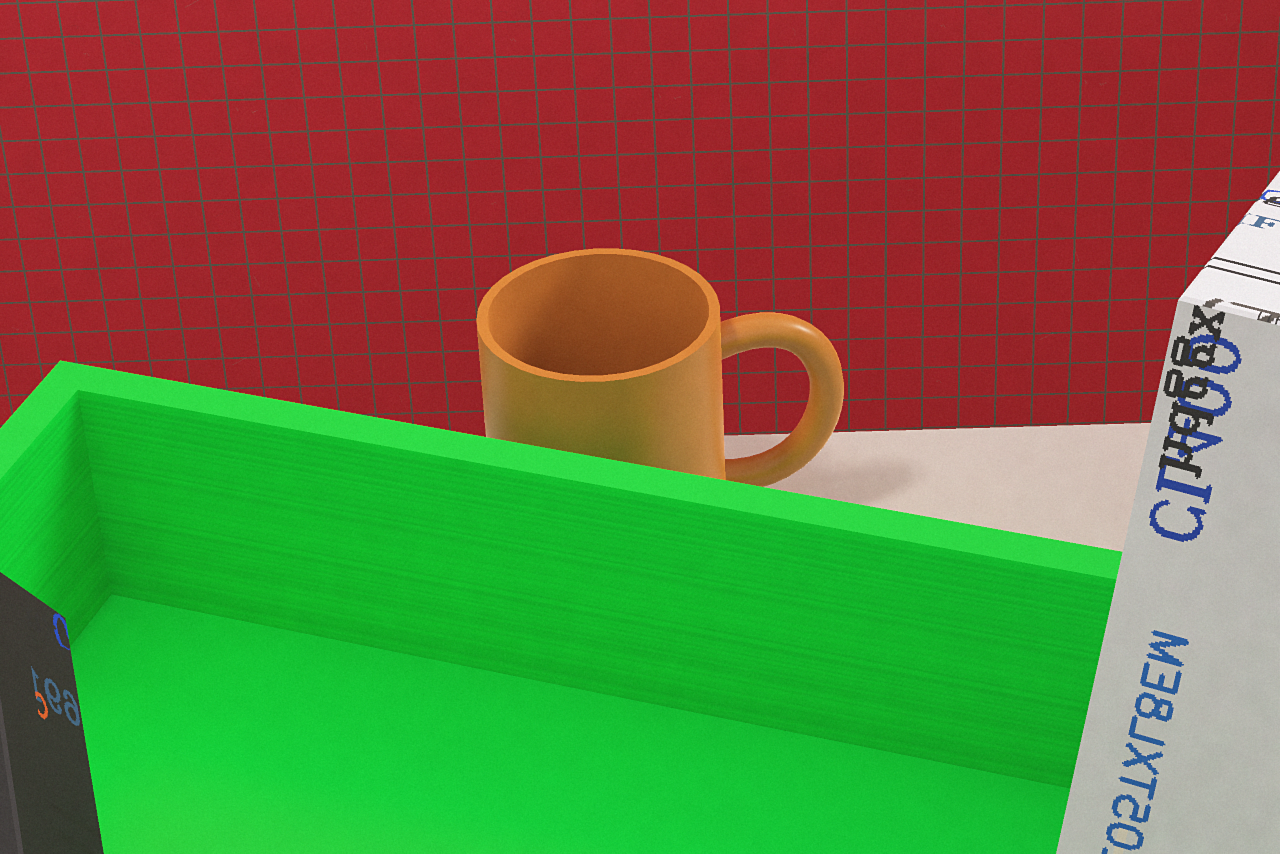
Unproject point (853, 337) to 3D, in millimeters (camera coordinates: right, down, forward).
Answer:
(82, -34, 1293)

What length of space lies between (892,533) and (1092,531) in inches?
5.47

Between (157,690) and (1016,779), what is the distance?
240 mm

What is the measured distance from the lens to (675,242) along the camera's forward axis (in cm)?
126.9

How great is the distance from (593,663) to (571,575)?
0.098 ft

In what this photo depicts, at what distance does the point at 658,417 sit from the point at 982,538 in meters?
0.108

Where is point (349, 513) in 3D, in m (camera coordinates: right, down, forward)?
(-0.080, 0.024, 0.930)

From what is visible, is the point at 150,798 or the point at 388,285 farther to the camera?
the point at 388,285

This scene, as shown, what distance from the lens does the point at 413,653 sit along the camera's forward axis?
3.123 feet

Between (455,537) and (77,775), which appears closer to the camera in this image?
(77,775)

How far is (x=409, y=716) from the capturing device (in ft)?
3.053

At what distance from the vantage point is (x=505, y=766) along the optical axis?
912 millimetres

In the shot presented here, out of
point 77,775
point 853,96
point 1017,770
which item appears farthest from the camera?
point 853,96

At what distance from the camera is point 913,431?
1037 millimetres

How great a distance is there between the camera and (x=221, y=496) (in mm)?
944

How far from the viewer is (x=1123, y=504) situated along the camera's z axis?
100.2cm

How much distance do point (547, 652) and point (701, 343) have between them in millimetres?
95

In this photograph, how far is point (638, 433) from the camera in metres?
0.929

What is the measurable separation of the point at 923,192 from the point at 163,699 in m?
0.427

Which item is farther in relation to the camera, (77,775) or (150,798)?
(150,798)

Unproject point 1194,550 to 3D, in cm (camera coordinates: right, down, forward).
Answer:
(9.9, 2.2, 60.2)

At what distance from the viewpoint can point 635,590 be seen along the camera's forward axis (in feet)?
2.983

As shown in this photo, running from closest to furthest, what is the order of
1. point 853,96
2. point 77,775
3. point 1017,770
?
point 77,775 < point 1017,770 < point 853,96
